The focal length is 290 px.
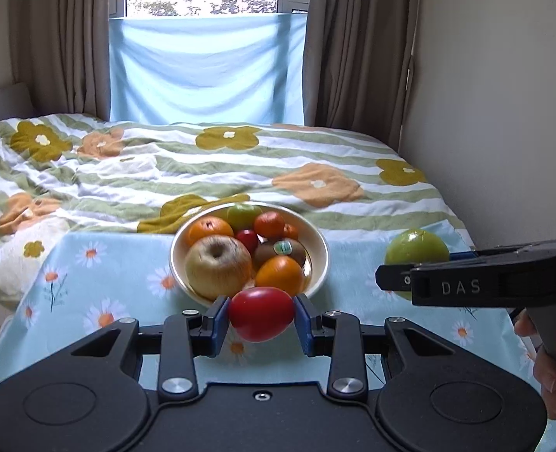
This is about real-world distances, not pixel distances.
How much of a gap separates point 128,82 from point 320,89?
42.94 inches

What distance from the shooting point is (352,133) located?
1.40m

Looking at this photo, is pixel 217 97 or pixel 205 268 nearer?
pixel 205 268

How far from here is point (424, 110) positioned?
3.920 feet

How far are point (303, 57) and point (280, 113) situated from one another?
1.240 feet

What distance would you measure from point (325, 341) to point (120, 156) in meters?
1.16

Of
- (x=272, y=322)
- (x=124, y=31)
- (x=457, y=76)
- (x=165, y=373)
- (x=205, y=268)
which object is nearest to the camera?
(x=165, y=373)

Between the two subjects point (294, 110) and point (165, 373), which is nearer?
point (165, 373)

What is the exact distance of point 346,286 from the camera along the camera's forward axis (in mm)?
366

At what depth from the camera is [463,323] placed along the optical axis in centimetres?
31.9

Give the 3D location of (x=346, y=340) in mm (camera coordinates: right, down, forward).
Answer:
(22, 36, 85)

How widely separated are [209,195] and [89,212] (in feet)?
1.27

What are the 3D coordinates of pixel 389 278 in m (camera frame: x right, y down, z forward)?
(0.073, 0.033, 0.177)

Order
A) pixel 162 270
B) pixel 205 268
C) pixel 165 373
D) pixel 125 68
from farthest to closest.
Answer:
1. pixel 125 68
2. pixel 162 270
3. pixel 205 268
4. pixel 165 373

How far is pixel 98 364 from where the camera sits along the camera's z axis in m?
0.06

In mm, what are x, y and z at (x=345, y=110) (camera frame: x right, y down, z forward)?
(370, -628, 1458)

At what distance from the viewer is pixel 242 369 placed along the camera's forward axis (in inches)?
10.41

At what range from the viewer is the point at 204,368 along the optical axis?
0.26 m

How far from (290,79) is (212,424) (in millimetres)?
1684

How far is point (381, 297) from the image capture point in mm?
353

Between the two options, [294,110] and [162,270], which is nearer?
[162,270]

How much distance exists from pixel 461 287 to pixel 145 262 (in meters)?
0.37

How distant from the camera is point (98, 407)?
4.4 cm
